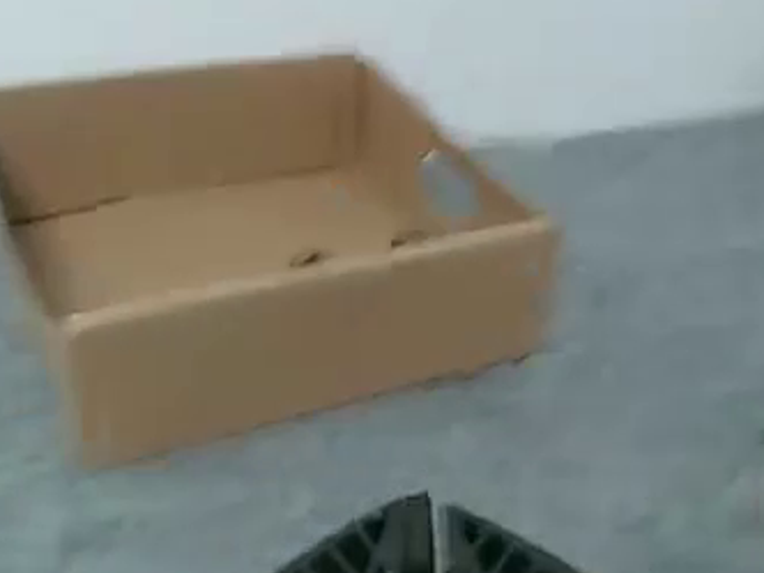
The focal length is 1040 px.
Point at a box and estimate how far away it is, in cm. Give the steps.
Location: (254, 245)
Edges: (23, 284), (480, 166)
Apparent span = √((480 - 23)² + (284 - 166)²) = 472 px
True span ≈ 20.5 cm
Depth = focal length × true span / apparent span = 1040 × 20.5 / 472 = 45.2 cm
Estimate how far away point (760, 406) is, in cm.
44.3
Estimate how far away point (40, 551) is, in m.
0.34
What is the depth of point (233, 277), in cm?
47.4
